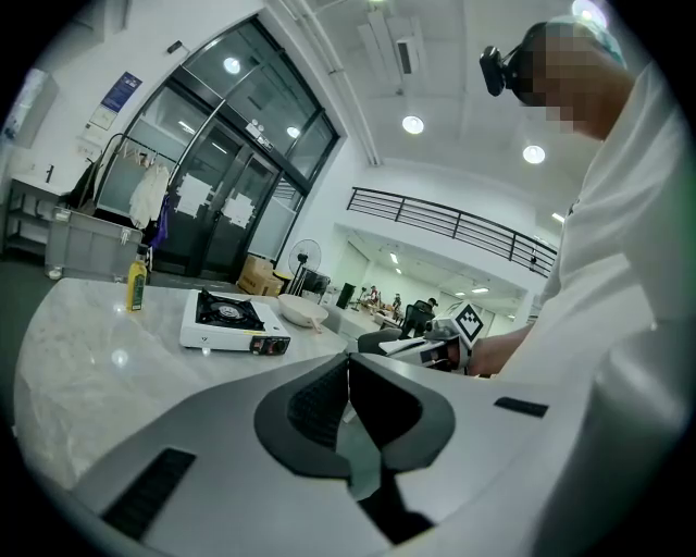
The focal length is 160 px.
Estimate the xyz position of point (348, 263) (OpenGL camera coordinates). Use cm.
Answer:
(9.3, 51.7, -627.0)

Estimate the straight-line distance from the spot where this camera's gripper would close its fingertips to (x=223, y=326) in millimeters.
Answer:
458

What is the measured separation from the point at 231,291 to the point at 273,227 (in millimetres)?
1621

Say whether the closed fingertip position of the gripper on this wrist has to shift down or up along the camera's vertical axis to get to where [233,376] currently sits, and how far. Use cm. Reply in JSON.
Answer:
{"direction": "down", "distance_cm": 19.7}

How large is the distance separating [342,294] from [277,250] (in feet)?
10.722

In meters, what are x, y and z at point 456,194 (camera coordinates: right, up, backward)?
(2.858, 2.161, -3.530)

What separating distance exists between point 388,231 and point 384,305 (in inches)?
128.15

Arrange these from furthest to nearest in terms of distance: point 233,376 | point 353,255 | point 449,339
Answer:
point 353,255
point 233,376
point 449,339

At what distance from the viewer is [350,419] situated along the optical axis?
1088 millimetres

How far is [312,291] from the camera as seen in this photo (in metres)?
3.837

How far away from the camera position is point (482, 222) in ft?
10.609

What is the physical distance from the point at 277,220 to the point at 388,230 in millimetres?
2724

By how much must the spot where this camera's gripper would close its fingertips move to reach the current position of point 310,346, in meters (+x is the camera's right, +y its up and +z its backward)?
(-0.163, -0.249, -0.566)

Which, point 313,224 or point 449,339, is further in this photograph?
point 313,224

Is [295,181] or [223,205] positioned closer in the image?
[223,205]

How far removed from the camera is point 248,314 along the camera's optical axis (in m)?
0.510

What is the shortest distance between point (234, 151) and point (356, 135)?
10.574 ft

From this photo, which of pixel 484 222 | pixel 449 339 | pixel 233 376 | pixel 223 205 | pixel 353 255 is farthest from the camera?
pixel 353 255

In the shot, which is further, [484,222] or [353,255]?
[353,255]

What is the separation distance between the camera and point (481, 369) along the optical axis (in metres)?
0.239

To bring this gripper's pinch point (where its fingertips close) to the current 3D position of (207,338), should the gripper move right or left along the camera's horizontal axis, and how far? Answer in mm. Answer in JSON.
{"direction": "left", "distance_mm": 376}

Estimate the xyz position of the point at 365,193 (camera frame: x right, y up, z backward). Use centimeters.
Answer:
(58.5, 248.6, -451.1)

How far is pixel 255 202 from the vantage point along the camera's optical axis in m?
2.723

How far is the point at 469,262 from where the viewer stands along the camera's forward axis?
3312 mm

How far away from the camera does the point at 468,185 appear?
3421 mm

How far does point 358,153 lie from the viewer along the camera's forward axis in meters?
4.198

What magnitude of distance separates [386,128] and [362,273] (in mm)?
5441
